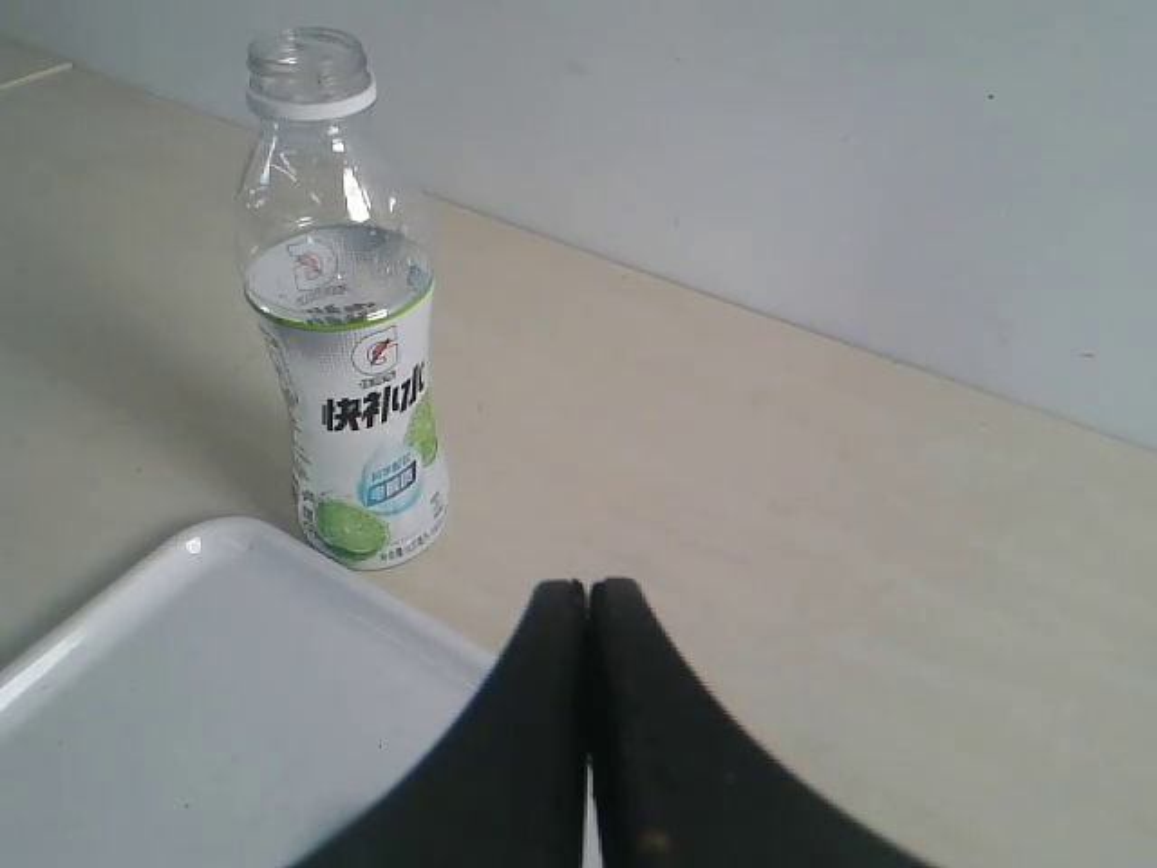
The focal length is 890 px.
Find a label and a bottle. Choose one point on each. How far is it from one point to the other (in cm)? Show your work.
Label: pixel (371, 480), depth ≈ 35.7 cm
Bottle: pixel (331, 243), depth ≈ 27.7 cm
Difference across the image ≈ 8.1 cm
Depth difference = 35.7 - 27.7 = 8.0 cm
Straight-line distance = √(difference across the image² + depth difference²) = √(8.1² + 8.0²) = 11.4 cm
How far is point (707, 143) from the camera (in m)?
0.535
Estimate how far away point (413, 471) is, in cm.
36.7
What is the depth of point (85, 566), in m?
0.393
